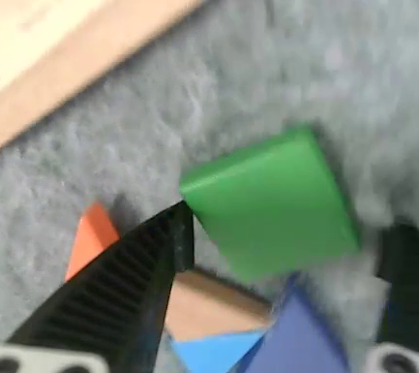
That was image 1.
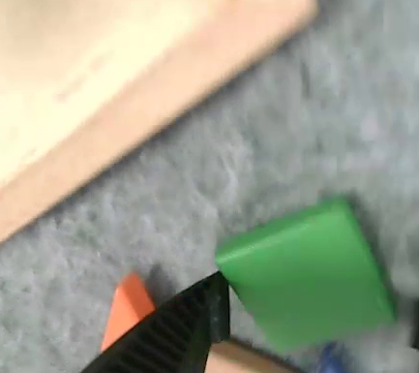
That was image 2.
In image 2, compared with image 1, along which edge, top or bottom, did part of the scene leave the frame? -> Bottom.
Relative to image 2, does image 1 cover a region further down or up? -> Down.
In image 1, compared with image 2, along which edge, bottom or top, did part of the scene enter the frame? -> Bottom.
